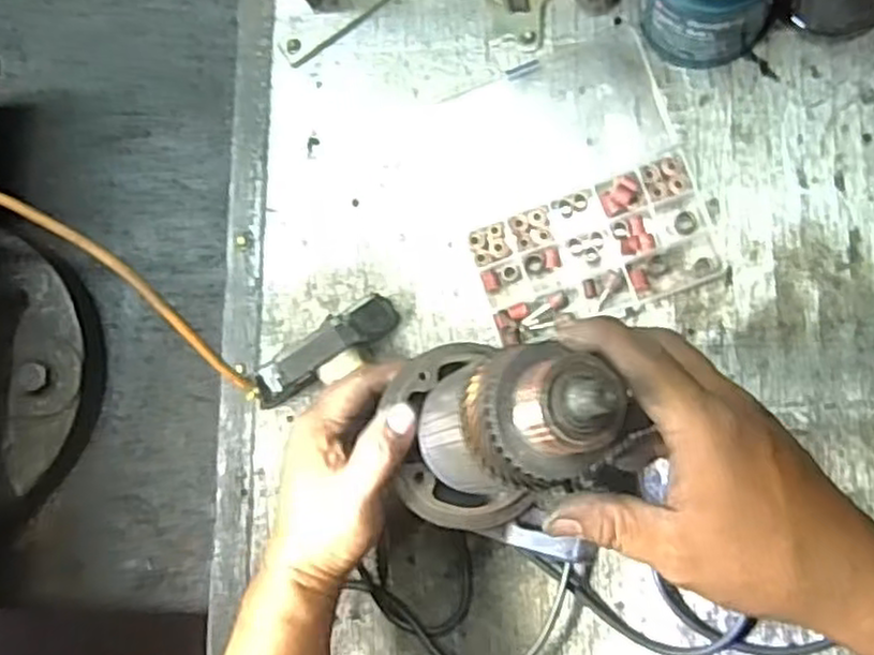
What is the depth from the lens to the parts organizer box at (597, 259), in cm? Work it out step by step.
Opposite edges: (486, 298), (708, 212)
Actual size across the view ≈ 17.2 cm
Apparent size = √((708 - 486)² + (298 - 212)²) = 238 px
Focal length ≈ 760 px
Distance = focal length × actual size / apparent size = 760 × 17.2 / 238 = 54.9 cm
